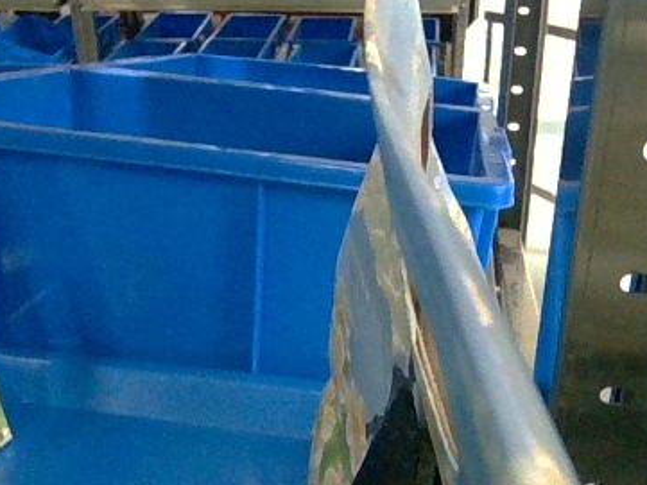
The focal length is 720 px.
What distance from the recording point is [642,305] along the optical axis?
247 mm

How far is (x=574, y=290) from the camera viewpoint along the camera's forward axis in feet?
0.82

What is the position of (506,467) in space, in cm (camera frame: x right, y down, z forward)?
(1.8, 2.2, 6.8)

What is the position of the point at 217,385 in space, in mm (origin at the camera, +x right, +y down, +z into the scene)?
(-65, 89, 454)

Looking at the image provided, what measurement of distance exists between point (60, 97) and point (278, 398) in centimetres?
50.1

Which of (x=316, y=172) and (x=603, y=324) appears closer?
(x=603, y=324)

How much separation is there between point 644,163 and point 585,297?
0.05 meters

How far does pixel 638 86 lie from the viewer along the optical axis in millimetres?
217

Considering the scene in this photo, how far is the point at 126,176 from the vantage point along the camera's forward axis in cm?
43.9

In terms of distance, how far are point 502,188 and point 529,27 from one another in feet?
1.68

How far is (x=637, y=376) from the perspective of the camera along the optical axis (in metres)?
0.26

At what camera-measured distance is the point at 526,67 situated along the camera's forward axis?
85.1cm

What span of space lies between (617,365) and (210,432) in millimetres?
269

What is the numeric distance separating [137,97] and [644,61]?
0.67 metres

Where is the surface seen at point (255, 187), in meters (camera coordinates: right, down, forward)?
(-0.039, -0.033, 0.424)

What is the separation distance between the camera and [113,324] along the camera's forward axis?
1.565ft

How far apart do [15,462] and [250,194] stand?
20.2 centimetres

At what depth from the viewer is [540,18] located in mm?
827

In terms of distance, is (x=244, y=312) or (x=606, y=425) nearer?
(x=606, y=425)

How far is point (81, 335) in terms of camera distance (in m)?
0.48
